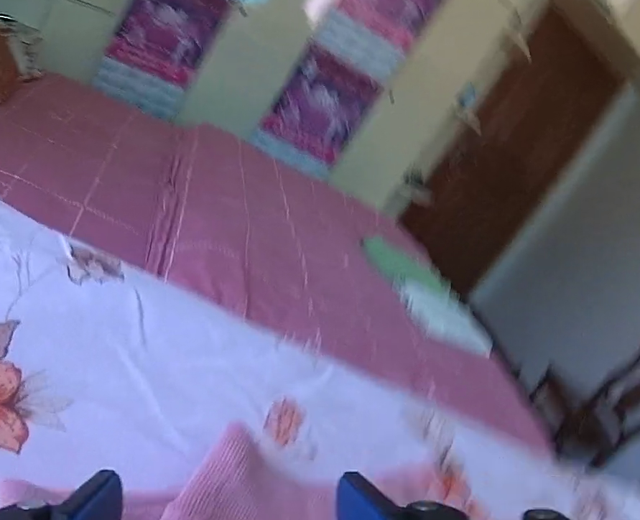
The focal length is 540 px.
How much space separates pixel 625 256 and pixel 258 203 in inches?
92.80

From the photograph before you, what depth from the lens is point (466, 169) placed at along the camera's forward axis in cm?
309.3

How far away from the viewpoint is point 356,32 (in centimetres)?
218.6

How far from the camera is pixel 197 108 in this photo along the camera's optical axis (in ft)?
7.217

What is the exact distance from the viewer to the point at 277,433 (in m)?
0.277

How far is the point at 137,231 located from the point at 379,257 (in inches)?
29.35

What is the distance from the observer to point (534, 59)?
2.812m

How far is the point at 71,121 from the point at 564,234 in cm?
291.9

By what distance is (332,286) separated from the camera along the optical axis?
46.22 inches

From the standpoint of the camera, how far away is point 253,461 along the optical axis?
0.774ft

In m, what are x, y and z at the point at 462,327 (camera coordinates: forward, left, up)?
(1.437, -0.397, -0.175)

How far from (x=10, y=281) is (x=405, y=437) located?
267mm

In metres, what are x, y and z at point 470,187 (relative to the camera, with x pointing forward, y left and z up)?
(3.156, -0.917, 0.461)

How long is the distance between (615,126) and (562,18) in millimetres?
811

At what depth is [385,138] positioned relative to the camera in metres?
2.459

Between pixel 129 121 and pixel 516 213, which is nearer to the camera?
pixel 129 121

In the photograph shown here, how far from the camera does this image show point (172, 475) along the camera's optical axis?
0.213 meters

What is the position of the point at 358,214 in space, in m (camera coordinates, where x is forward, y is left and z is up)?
(1.848, -0.135, 0.159)

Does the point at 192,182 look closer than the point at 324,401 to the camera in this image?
No

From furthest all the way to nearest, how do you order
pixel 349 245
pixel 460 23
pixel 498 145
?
pixel 498 145 > pixel 460 23 > pixel 349 245

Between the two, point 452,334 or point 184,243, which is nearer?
point 184,243

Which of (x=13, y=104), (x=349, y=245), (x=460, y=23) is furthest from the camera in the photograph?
(x=460, y=23)

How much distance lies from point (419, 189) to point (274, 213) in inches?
66.32
